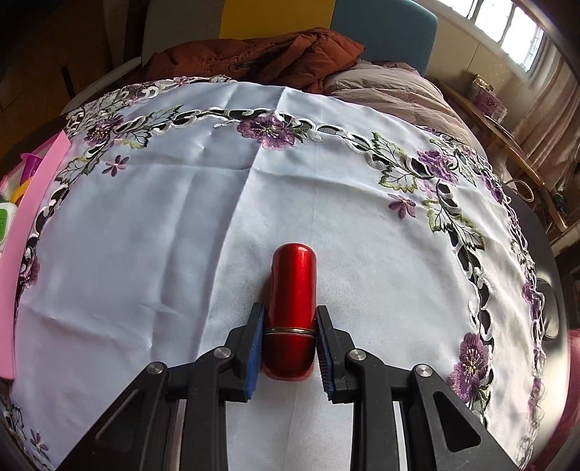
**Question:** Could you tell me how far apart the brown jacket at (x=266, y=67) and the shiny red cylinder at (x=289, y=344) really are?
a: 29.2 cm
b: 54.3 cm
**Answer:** b: 54.3 cm

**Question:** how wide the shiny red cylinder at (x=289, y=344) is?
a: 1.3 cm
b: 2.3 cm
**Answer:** b: 2.3 cm

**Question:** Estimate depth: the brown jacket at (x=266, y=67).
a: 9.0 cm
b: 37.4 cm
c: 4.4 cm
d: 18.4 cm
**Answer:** b: 37.4 cm

